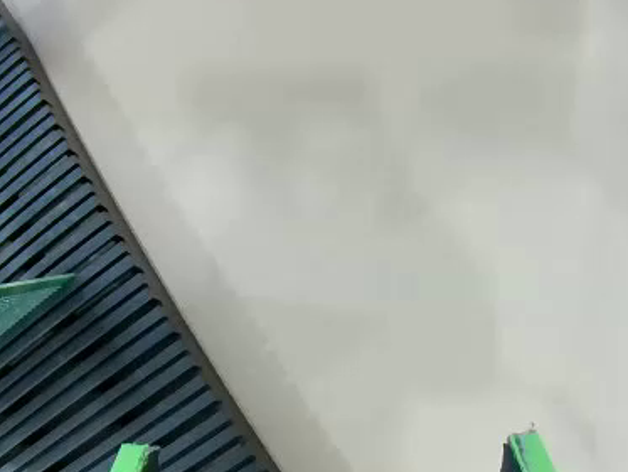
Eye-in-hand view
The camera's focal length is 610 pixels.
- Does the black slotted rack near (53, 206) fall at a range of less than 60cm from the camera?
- yep
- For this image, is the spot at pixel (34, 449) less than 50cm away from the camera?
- yep
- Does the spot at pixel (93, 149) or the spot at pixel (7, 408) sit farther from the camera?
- Looks like the spot at pixel (93, 149).
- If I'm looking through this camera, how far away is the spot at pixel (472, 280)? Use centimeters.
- 24.2cm, roughly.
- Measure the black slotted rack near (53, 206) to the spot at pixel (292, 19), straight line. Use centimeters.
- About 13.8cm, straight-line.
